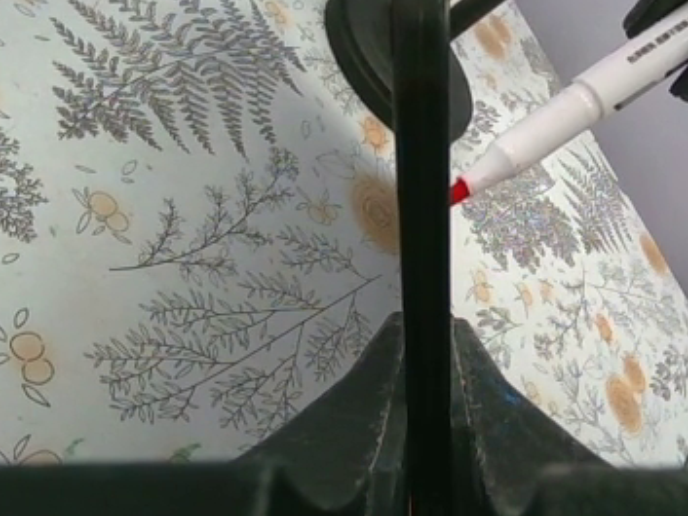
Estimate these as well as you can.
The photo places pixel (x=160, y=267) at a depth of 28 cm.
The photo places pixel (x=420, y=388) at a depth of 9 cm.
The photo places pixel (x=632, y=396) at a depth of 50 cm.
